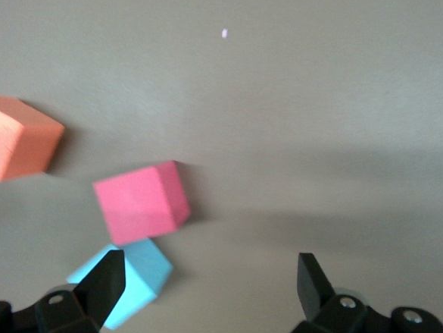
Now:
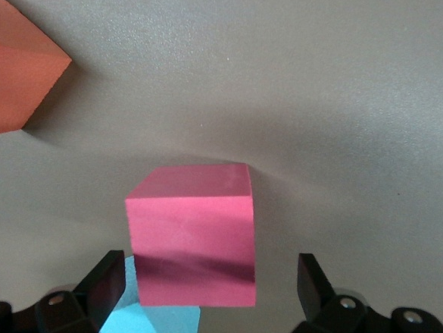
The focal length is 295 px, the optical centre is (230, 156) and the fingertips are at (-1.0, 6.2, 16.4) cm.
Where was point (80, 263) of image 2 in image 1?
[85, 247]
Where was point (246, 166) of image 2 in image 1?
[171, 160]
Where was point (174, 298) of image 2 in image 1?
[130, 230]
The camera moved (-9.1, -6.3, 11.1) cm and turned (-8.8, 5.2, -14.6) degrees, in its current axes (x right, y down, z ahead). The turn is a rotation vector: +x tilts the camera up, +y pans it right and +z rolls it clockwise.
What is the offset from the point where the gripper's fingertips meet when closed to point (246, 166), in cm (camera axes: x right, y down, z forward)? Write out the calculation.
Same point in image 1: (171, 160)
Lens distortion: small
With the camera's turn undone = (171, 160) rotated by (8.8, -5.2, 14.6) degrees = (149, 95)
Shift in x = 149 − 246 = -97 px
Pixels from centre = 149 − 230 = -81 px
Depth = (focal length × move right − pixels from centre × move ahead) / shift = (295 × (-9.1) − (-81) × 11.1) / (-97) = (-2684.5 − (-899.1)) / (-97) = -1785.4 / (-97) = 18.4 cm
Right of the camera = (x − centre x) × depth / focal length = (246 − 230) × 18.4 / 295 = 1.0 cm
Down from the camera = (y − centre y) × depth / focal length = (166 − 156) × 18.4 / 295 = 0.6 cm
From the fingertips = (right, down, depth) − fingertips = (1.0, 0.6, 18.4) − (-1.0, 6.2, 16.4) = (2.0, -5.6, 2.0) cm
Between the fingers? no
